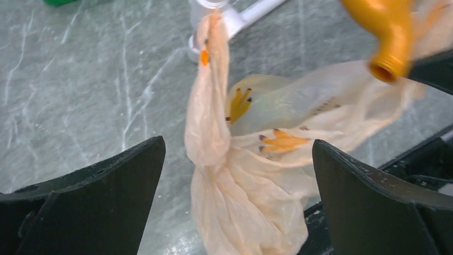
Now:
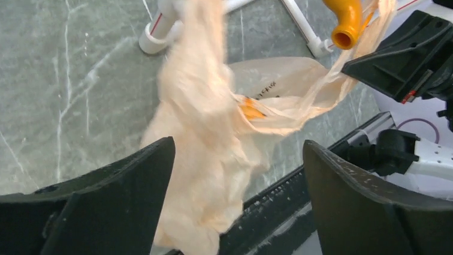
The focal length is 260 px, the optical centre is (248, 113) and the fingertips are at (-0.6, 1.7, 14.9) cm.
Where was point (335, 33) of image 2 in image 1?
[373, 66]
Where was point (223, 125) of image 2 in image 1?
[235, 173]
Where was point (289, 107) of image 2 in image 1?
[338, 125]
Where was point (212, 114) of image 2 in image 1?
[212, 167]
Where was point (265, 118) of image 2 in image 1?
[309, 142]
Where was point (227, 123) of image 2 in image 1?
[239, 170]
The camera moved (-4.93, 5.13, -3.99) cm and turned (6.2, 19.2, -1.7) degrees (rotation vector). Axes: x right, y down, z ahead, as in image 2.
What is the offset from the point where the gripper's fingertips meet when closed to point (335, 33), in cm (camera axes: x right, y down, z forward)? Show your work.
Same point in image 1: (373, 66)
Lens distortion: small
Corrected for the turn = (373, 66) rotated by (-6.2, -19.2, 1.7) degrees = (277, 100)
Shift in y = 100 − 33 = 67 px
Pixels from centre = 100 − 113 = -13 px
Depth = (focal length × move down − pixels from centre × move ahead) / shift = (260 × 5.13 − (-13) × (-3.99)) / 67 = (1333.8 − 51.87) / 67 = 1281.93 / 67 = 19.1 cm
Right of the camera = (x − centre x) × depth / focal length = (335 − 248) × 19.1 / 260 = 6.4 cm
Down from the camera = (y − centre y) × depth / focal length = (33 − 113) × 19.1 / 260 = -5.9 cm
Offset = (right, down, depth) − fingertips = (6.4, -5.9, 19.1) − (-0.6, 1.7, 14.9) = (7.0, -7.6, 4.2) cm
Between the fingers? no
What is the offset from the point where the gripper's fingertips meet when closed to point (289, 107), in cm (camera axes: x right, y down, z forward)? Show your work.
Same point in image 1: (338, 125)
Lens distortion: small
Corrected for the turn = (338, 125) rotated by (-6.2, -19.2, 1.7) degrees = (247, 154)
Shift in y = 154 − 107 = 47 px
Pixels from centre = 154 − 113 = 41 px
Depth = (focal length × move down − pixels from centre × move ahead) / shift = (260 × 5.13 − 41 × (-3.99)) / 47 = (1333.8 − (-163.59)) / 47 = 1497.39 / 47 = 31.9 cm
Right of the camera = (x − centre x) × depth / focal length = (289 − 248) × 31.9 / 260 = 5.0 cm
Down from the camera = (y − centre y) × depth / focal length = (107 − 113) × 31.9 / 260 = -0.7 cm
Offset = (right, down, depth) − fingertips = (5.0, -0.7, 31.9) − (-0.6, 1.7, 14.9) = (5.6, -2.4, 17.0) cm
Between the fingers? no
